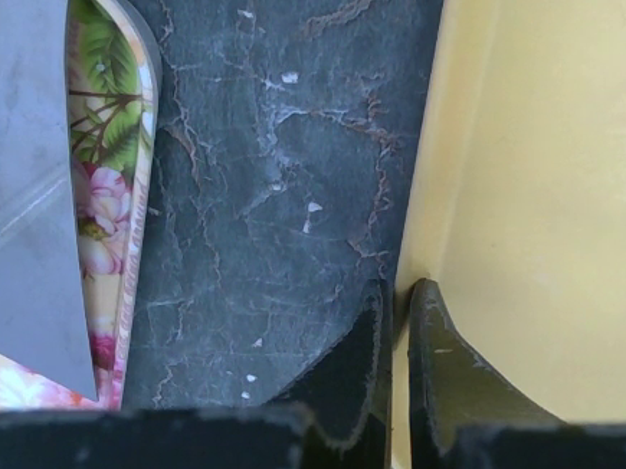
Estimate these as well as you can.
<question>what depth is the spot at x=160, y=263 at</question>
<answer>Maybe 17.4 cm.</answer>
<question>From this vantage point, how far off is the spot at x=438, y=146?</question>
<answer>The camera is 12.9 cm from the spot at x=438, y=146.</answer>
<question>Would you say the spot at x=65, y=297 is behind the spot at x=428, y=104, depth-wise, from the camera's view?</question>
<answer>Yes</answer>
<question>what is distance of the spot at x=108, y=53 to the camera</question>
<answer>The camera is 14.5 cm from the spot at x=108, y=53.</answer>
